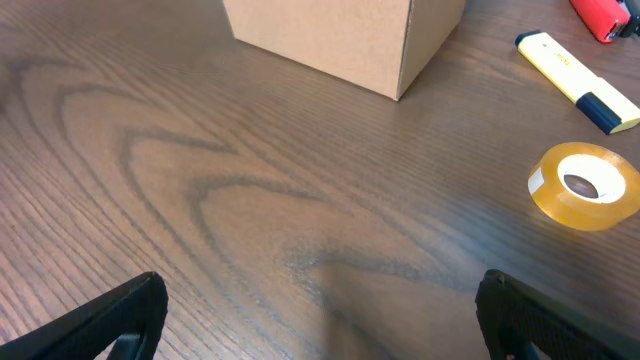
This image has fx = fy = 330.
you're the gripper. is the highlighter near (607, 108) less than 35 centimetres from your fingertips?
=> Yes
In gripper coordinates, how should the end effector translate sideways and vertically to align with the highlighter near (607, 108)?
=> Right by 8.2 inches, up by 0.8 inches
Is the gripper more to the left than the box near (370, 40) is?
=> Yes
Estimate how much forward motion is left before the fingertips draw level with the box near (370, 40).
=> 7.5 inches
